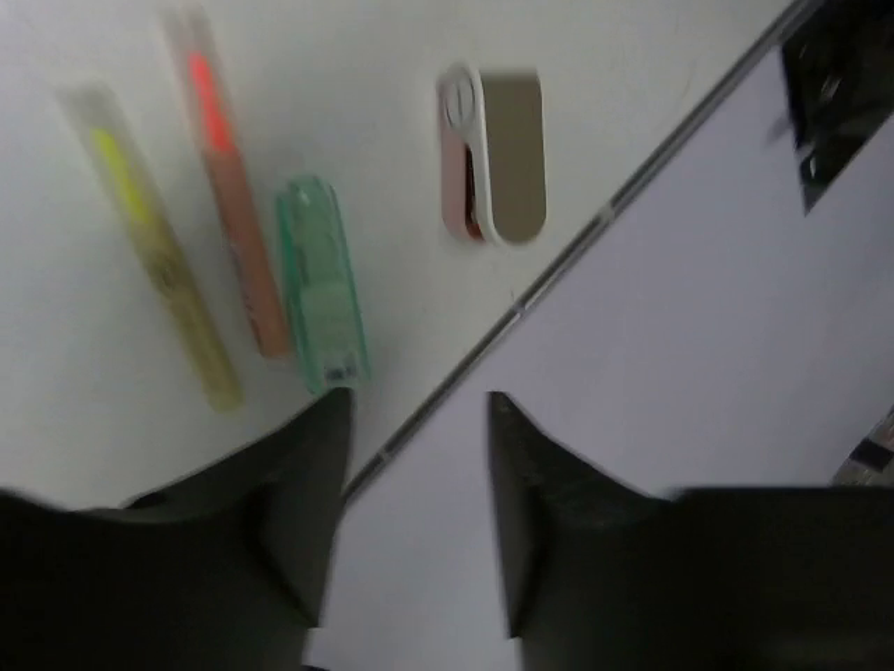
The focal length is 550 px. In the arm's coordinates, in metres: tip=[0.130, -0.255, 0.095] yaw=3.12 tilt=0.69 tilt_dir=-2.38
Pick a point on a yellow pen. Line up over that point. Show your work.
Yellow pen: pixel (98, 119)
Going straight down, the gripper lands at: (326, 316)
Error right in the picture ≈ -0.061 m
Error up in the picture ≈ 0.071 m
Picture right, in the arm's axes = (cos(yaw), sin(yaw)) = (cos(3.12), sin(3.12)) = (-1.000, 0.022)
Picture up, in the arm's axes = (-sin(yaw), cos(yaw)) = (-0.022, -1.000)
Move = error right × picture right + error up × picture up = -0.061 × (-1.000, 0.022) + 0.071 × (-0.022, -1.000) = (0.059, -0.072) m
Target = tip + move = (0.130, -0.255) + (0.059, -0.072) = (0.189, -0.327) m
Distance to move = √(0.059² + (-0.072)²) = 0.093 m
Lined up already (within 0.02 m)? 0.093 ≥ 0.02, so no
